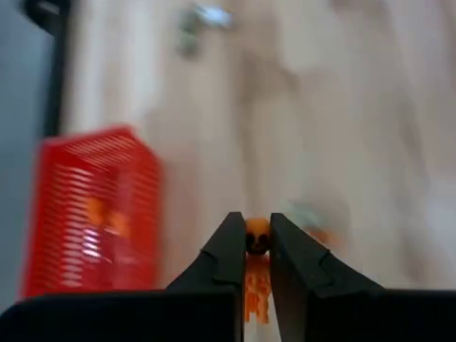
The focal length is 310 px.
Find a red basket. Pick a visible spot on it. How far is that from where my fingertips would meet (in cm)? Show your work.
Where the fingertips would meet: pixel (257, 227), depth ≈ 11.0 cm
Red basket: pixel (94, 240), depth ≈ 30.7 cm
Forward = object depth − fingertip depth = 30.7 − 11.0 = 19.7 cm
Right of the fingertips ≈ -14.5 cm
Down from the fingertips ≈ 4.8 cm
Straight-line distance = √(forward² + right² + down²) = √(19.7² + (-14.5)² + 4.8²) = 24.9 cm
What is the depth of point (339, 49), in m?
0.25
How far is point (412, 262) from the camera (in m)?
0.20
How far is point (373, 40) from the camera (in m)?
0.24
